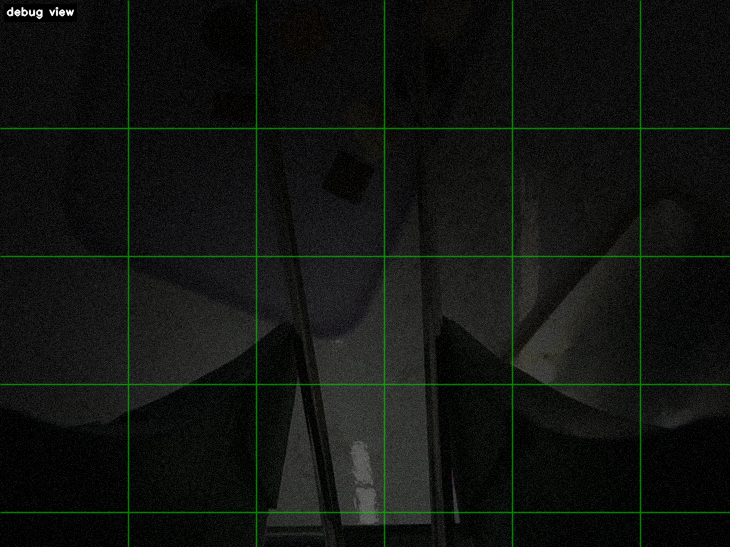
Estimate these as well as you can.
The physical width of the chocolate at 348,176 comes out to 2.6 centimetres.
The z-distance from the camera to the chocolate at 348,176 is 28.1 centimetres.
